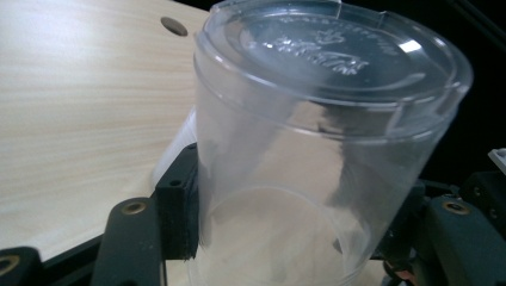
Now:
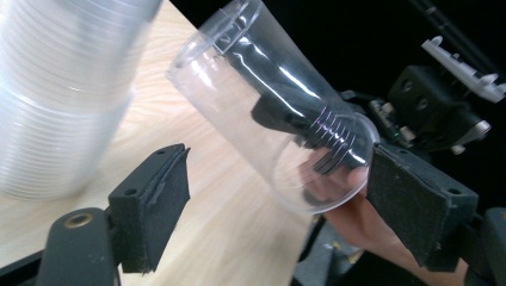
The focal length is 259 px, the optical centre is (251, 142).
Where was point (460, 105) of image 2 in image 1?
out of view
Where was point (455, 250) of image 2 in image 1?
on the gripper
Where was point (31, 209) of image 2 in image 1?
hidden
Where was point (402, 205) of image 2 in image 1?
on the gripper
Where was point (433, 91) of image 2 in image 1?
moved
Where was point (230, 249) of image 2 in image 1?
out of view
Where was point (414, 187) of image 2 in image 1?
on the gripper
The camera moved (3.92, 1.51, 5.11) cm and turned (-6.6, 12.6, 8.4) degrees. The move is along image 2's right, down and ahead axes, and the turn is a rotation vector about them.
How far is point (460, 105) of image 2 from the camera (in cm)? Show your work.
Same point in image 1: out of view, so can't triangulate
Estimated depth ≈ 16.0 cm
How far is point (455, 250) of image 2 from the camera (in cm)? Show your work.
Same point in image 1: it moves with the camera, so can't triangulate
Estimated depth ≈ 6.8 cm
